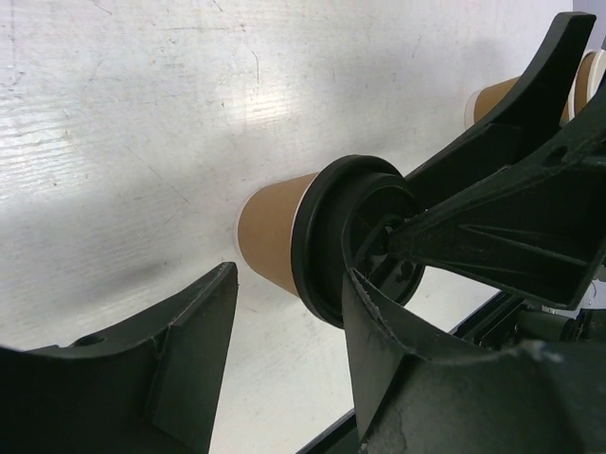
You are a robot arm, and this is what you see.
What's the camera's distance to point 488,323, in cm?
46.0 centimetres.

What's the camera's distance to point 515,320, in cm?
48.1 centimetres.

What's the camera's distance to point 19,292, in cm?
18.1 centimetres.

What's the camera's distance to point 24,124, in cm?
17.7 centimetres.

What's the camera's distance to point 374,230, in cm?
17.2 centimetres.

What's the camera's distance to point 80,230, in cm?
19.5 centimetres.

